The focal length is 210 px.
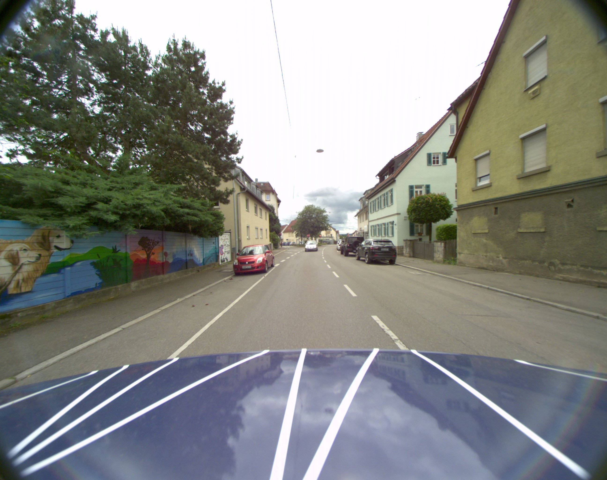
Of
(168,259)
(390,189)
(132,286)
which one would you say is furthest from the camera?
(390,189)

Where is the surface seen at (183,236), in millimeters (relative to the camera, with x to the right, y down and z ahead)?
(-5874, -301, 10292)

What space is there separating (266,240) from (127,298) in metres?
26.1

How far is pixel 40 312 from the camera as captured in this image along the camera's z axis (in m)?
4.64

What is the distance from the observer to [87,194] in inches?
228

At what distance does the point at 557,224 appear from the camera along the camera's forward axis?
689cm

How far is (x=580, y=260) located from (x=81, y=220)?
13733 millimetres

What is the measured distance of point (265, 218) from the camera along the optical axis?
32.7 meters

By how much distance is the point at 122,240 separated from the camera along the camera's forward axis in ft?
18.5

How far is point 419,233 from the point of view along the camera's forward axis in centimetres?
1869

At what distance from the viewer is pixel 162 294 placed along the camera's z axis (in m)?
7.36

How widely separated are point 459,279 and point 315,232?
4730cm

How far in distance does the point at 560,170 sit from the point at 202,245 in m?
15.2

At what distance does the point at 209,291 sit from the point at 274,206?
43.9 meters

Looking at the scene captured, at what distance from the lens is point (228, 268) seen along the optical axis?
47.1ft

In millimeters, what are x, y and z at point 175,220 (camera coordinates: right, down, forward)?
(-4579, -763, 7581)

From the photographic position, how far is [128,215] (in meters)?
5.74

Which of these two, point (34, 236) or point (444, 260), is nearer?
point (34, 236)

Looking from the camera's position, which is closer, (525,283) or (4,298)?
(4,298)

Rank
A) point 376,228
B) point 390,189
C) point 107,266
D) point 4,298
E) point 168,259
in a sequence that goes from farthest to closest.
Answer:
point 376,228, point 390,189, point 168,259, point 107,266, point 4,298

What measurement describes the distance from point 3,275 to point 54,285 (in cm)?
89

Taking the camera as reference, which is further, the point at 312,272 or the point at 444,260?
the point at 444,260

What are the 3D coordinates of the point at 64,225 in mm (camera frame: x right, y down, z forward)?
(-5421, -376, 4818)
